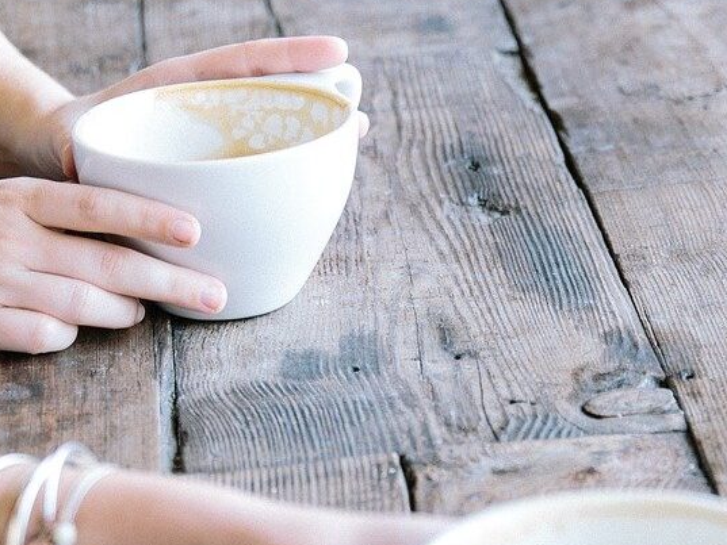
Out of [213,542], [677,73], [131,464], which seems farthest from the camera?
[677,73]

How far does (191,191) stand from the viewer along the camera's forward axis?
79cm

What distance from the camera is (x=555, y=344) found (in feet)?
2.60

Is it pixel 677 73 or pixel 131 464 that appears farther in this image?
pixel 677 73

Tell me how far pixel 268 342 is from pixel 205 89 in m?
0.14

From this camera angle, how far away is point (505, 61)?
1.14 m

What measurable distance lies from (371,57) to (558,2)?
146mm

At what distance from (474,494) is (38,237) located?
248mm

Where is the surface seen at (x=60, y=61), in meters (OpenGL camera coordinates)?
(-0.19, 0.13, -1.19)

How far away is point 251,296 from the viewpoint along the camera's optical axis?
32.5 inches

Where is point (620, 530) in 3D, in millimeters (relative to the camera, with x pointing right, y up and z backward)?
(74, -75, -539)

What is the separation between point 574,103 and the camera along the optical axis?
106cm

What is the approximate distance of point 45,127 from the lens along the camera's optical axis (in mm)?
997

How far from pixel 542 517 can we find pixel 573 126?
0.52 meters

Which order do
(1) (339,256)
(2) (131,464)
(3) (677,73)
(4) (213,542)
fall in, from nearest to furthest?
(4) (213,542) → (2) (131,464) → (1) (339,256) → (3) (677,73)

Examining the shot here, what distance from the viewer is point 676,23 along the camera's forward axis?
117 cm

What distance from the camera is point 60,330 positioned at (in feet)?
2.67

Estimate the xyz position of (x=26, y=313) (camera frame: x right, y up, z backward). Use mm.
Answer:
(-145, -18, -812)

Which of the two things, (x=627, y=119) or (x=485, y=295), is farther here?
(x=627, y=119)

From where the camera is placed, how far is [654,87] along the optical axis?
1070 millimetres

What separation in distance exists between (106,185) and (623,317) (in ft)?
0.76

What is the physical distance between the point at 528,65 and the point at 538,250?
267mm
